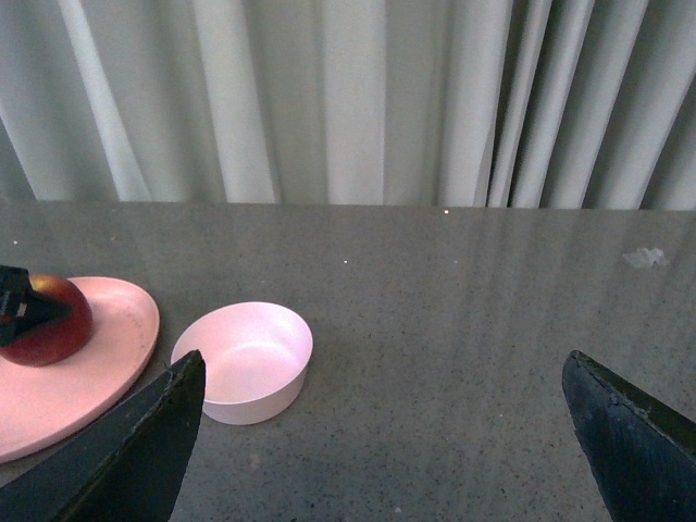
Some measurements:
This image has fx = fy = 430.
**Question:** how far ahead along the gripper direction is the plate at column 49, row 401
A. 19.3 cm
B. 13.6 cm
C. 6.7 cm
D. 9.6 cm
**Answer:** A

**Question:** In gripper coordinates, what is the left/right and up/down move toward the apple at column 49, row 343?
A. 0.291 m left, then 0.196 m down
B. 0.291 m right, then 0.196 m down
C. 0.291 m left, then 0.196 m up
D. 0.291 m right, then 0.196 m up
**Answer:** A

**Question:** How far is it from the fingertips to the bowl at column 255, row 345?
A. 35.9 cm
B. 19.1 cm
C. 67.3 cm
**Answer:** A

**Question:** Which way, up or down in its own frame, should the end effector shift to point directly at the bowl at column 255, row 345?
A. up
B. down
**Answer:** B

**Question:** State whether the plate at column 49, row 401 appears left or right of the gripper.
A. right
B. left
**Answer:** B

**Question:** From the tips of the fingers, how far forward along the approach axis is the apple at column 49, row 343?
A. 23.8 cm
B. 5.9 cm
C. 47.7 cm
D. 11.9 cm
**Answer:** A

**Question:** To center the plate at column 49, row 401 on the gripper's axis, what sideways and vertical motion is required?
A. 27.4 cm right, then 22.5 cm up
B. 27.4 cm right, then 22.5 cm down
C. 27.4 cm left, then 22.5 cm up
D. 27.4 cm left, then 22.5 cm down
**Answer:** D

